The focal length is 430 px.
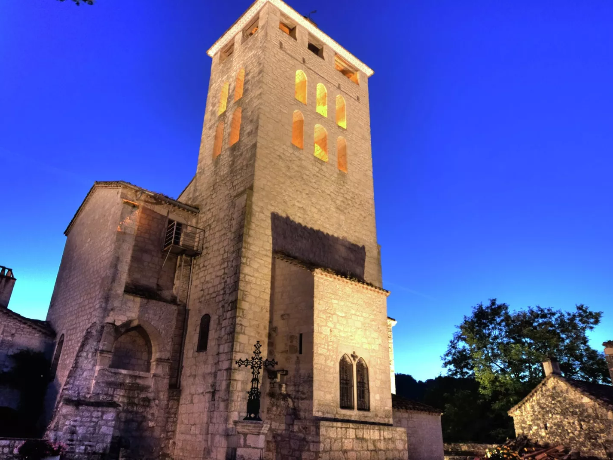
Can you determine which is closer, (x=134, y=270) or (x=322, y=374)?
(x=322, y=374)

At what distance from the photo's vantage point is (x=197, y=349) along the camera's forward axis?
14.2 m

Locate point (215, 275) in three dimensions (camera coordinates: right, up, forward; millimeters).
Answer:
(-3099, -1561, 14745)

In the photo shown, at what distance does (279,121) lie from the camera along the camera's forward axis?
58.0ft

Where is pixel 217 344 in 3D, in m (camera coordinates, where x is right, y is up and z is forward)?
(-2.75, -3.52, 13.36)

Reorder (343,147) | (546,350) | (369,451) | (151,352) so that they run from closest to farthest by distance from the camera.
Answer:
1. (369,451)
2. (151,352)
3. (343,147)
4. (546,350)

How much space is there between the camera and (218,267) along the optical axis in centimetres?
1482

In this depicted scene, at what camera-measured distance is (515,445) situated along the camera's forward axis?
19.0 meters

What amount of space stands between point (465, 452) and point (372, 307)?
12486 mm

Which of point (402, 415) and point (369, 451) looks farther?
point (402, 415)

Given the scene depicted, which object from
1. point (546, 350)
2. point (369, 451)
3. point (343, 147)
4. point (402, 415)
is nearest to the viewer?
point (369, 451)

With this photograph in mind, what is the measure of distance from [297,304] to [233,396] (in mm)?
3227

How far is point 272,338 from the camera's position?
13.6 metres

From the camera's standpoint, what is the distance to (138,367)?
557 inches

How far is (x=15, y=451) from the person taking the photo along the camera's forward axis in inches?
403

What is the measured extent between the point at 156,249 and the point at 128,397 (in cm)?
508

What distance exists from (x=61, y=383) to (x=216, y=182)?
8.89 m

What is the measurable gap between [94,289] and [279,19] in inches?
569

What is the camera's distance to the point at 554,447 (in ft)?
57.6

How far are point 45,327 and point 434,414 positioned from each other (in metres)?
16.2

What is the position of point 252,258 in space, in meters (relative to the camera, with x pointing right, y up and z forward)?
(-1.76, -0.92, 14.17)

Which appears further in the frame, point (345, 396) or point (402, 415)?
point (402, 415)

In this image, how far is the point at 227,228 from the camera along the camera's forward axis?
15.2 metres
